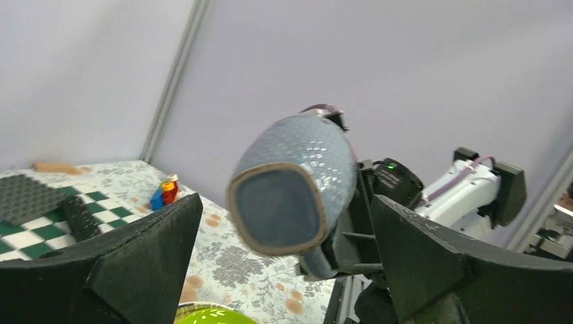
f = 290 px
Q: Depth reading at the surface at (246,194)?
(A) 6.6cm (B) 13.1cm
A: B
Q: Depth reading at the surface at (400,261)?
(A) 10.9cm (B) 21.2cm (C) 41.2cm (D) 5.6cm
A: A
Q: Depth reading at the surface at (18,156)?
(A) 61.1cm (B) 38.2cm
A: A
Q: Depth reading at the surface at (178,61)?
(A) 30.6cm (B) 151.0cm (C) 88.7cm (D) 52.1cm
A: C
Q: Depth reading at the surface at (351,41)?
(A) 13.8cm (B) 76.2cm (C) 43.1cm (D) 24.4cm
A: B
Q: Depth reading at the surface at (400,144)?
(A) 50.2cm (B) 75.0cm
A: B
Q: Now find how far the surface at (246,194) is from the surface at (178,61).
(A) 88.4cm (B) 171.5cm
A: A
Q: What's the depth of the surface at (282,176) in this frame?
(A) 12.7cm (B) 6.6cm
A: A
